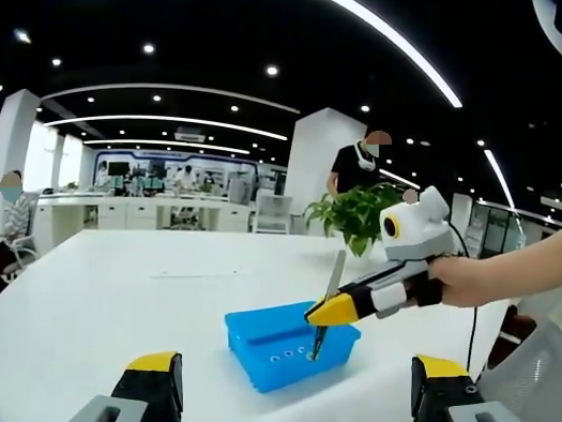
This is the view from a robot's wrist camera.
(1) Are the camera and the spot at pixel (260,417) separated by more than 0.3 feet?
Solution: yep
(2) Tell me the distance between the camera and the spot at pixel (176,220). Answer in feet.
Solution: ~14 feet
(3) How far away from the viewer does the spot at pixel (254,171) sit, in feet?
Solution: ~18 feet
